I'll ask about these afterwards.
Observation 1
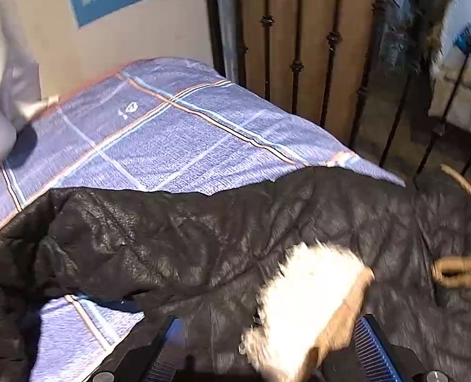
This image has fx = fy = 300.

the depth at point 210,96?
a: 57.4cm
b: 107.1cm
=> a: 57.4cm
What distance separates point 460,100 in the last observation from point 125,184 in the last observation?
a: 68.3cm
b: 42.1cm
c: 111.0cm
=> c: 111.0cm
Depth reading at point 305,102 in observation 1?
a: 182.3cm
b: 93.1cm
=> b: 93.1cm
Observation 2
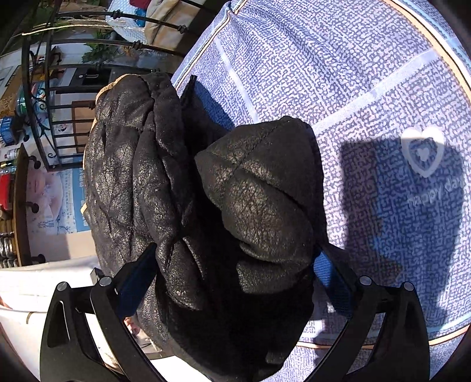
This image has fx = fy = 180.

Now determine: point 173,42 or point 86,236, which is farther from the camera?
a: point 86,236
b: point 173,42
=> a: point 86,236
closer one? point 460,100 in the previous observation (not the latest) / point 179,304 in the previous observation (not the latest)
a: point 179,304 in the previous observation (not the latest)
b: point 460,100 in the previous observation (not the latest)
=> a: point 179,304 in the previous observation (not the latest)
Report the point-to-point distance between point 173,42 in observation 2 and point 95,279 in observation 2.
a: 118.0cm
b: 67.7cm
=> a: 118.0cm
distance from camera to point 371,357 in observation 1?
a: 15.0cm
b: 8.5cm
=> b: 8.5cm
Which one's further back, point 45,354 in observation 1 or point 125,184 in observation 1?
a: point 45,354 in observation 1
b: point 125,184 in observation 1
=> b: point 125,184 in observation 1
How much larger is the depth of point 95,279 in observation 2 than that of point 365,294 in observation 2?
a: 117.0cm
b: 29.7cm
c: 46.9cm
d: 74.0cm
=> b: 29.7cm
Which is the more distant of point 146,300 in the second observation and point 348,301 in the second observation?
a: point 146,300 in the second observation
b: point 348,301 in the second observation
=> a: point 146,300 in the second observation
